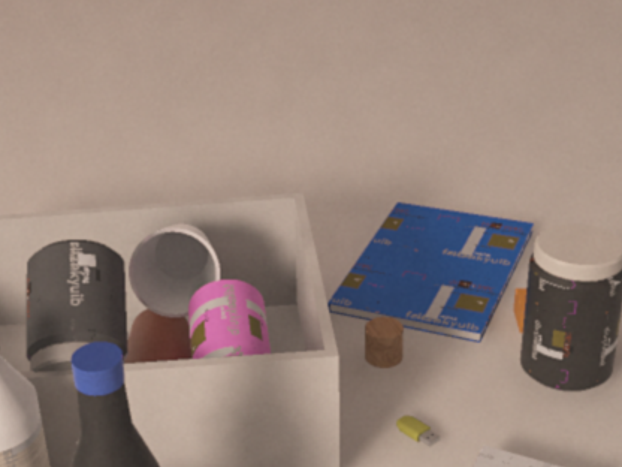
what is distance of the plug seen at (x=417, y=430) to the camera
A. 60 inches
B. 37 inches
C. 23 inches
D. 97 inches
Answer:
B
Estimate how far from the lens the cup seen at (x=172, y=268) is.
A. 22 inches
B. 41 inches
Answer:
B
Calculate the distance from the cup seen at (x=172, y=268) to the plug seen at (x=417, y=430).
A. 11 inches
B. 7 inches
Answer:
A
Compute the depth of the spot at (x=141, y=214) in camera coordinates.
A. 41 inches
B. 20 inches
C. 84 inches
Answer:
A
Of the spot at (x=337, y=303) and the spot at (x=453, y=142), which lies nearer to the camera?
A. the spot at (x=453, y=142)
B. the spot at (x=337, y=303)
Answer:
B
